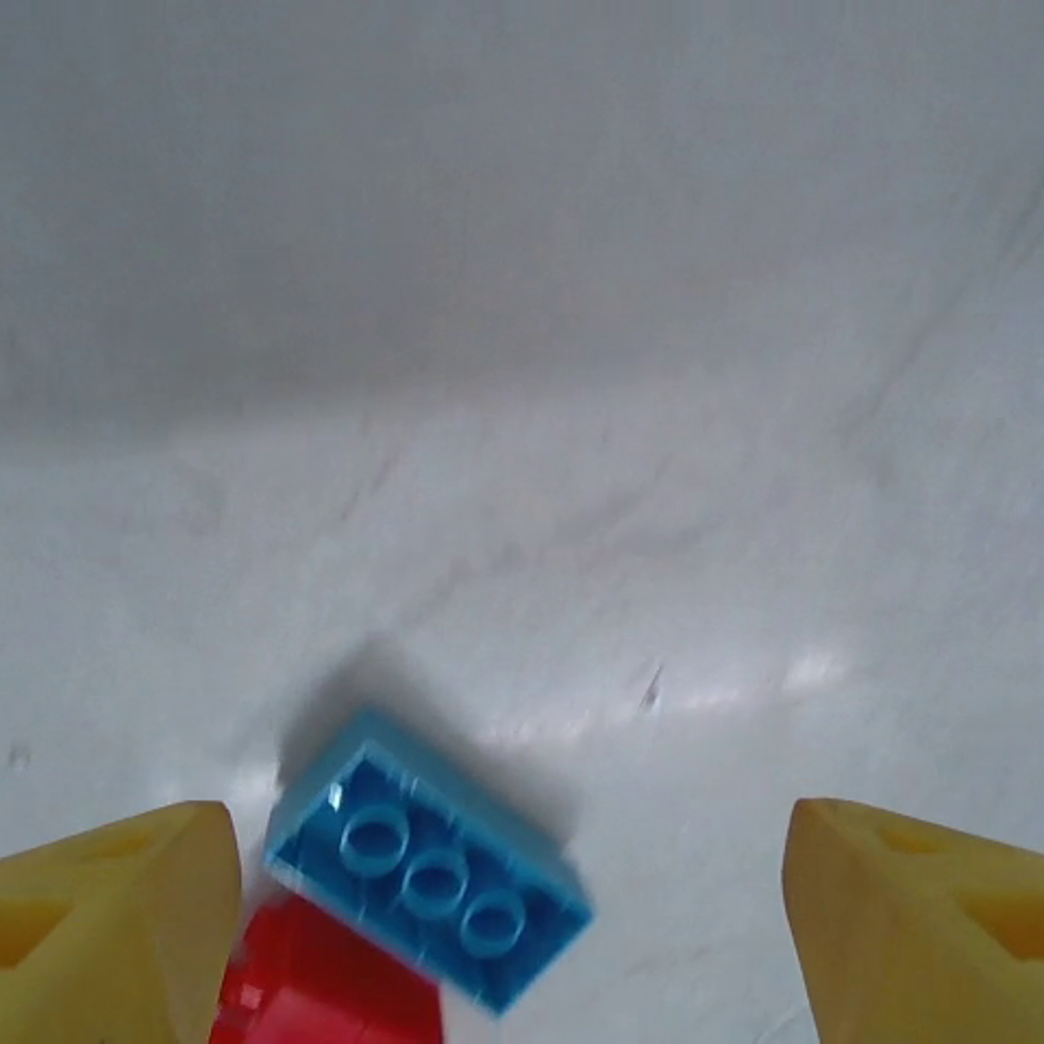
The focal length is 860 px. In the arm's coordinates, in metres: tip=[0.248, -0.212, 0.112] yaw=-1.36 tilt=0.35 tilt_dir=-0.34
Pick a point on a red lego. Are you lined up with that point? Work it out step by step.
Red lego: pixel (320, 990)
Where the gripper would land: (425, 620)
Error right in the picture ≈ -0.025 m
Error up in the picture ≈ -0.067 m
Picture right, in the arm's axes = (cos(yaw), sin(yaw)) = (cos(-1.36), sin(-1.36)) = (0.209, -0.978)
Picture up, in the arm's axes = (-sin(yaw), cos(yaw)) = (0.978, 0.209)
Move = error right × picture right + error up × picture up = -0.025 × (0.209, -0.978) + (-0.067) × (0.978, 0.209) = (-0.071, 0.010) m
New position = tip + move = (0.248, -0.212) + (-0.071, 0.010) = (0.177, -0.202) m
Length of the move = √((-0.071)² + 0.010²) = 0.072 m
Lined up (within 0.02 m)? 0.072 ≥ 0.02, so no
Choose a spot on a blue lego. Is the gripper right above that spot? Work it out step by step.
Blue lego: pixel (429, 858)
Where the gripper would land: (425, 620)
Error right in the picture ≈ -0.002 m
Error up in the picture ≈ -0.044 m
Picture right, in the arm's axes = (cos(yaw), sin(yaw)) = (cos(-1.36), sin(-1.36)) = (0.209, -0.978)
Picture up, in the arm's axes = (-sin(yaw), cos(yaw)) = (0.978, 0.209)
Move = error right × picture right + error up × picture up = -0.002 × (0.209, -0.978) + (-0.044) × (0.978, 0.209) = (-0.043, -0.007) m
New position = tip + move = (0.248, -0.212) + (-0.043, -0.007) = (0.205, -0.219) m
Length of the move = √((-0.043)² + (-0.007)²) = 0.044 m
Lined up (within 0.02 m)? 0.044 ≥ 0.02, so no
